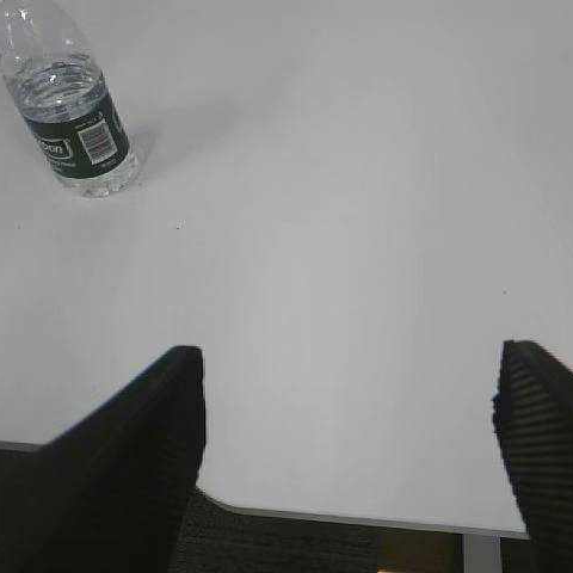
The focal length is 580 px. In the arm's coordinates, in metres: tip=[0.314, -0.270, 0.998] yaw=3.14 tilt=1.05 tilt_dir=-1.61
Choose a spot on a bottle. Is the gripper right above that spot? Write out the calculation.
Bottle: at (75, 114)
Spot straight below the gripper: (324, 570)
Error right in the picture: about -0.165 m
Error up in the picture: about 0.254 m
Picture right, in the arm's axes = (cos(yaw), sin(yaw)) = (cos(3.14), sin(3.14)) = (-1.000, 0.002)
Picture up, in the arm's axes = (-sin(yaw), cos(yaw)) = (-0.002, -1.000)
Move = error right * picture right + error up * picture up = -0.165 * (-1.000, 0.002) + 0.254 * (-0.002, -1.000) = (0.164, -0.254) m
New position = tip + move = (0.314, -0.270) + (0.164, -0.254) = (0.478, -0.524) m
Length of the move = sqrt(0.164^2 + (-0.254)^2) = 0.302 m
Lined up (within 0.02 m)? 0.302 >= 0.02, so no
